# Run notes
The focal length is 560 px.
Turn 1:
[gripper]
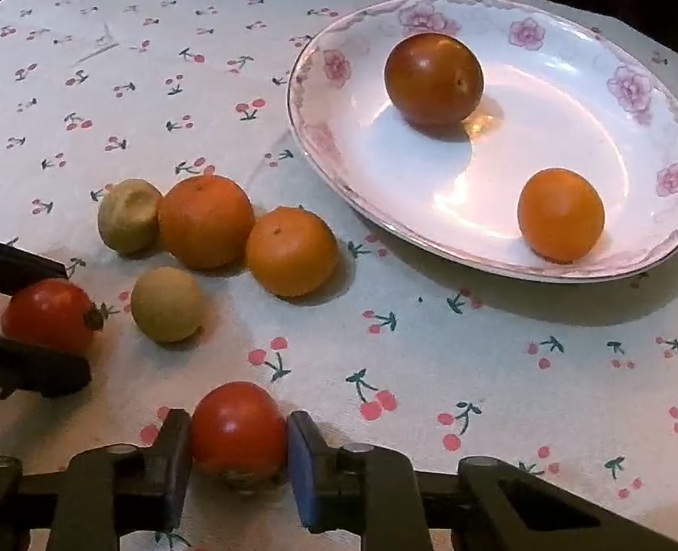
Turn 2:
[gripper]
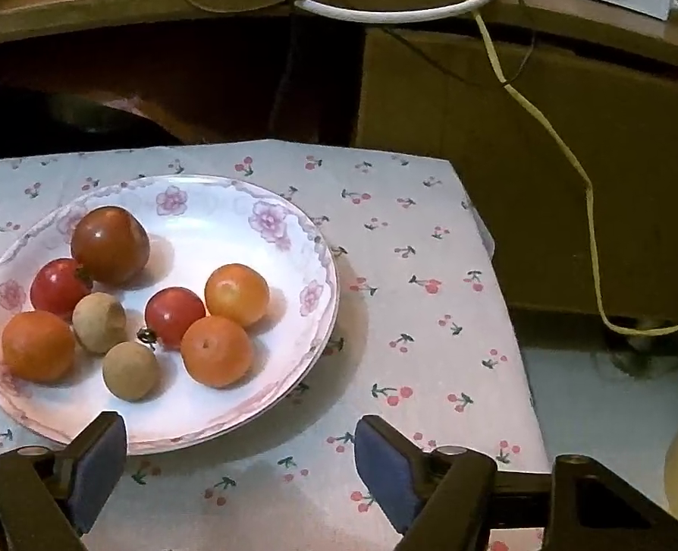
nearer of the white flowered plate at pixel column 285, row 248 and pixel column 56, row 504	pixel column 56, row 504
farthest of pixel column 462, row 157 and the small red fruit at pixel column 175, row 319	pixel column 462, row 157
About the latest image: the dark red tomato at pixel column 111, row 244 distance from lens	266 mm
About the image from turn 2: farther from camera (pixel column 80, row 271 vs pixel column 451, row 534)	pixel column 80, row 271
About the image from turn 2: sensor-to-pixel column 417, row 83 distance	375 mm
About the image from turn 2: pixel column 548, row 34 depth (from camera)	360 mm
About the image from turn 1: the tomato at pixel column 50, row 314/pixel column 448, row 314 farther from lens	pixel column 448, row 314
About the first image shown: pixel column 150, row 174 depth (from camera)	237 mm
